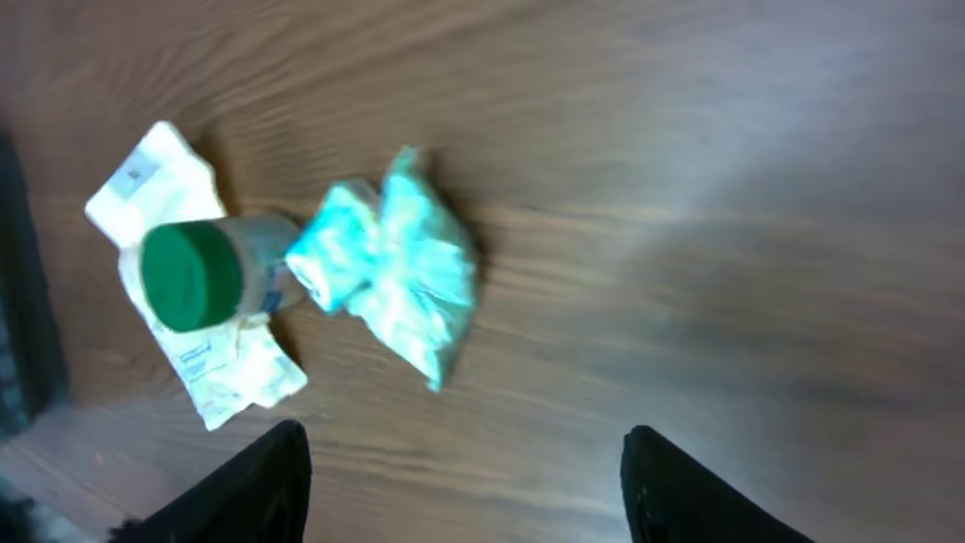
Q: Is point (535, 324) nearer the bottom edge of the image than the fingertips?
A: no
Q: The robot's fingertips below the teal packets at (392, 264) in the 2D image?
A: yes
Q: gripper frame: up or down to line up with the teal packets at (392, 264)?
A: down
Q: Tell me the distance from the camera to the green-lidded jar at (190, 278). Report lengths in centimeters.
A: 27.9
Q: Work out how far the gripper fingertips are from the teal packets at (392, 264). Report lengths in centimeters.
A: 18.2
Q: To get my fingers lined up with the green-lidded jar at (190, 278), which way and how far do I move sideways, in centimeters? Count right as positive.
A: -16.6
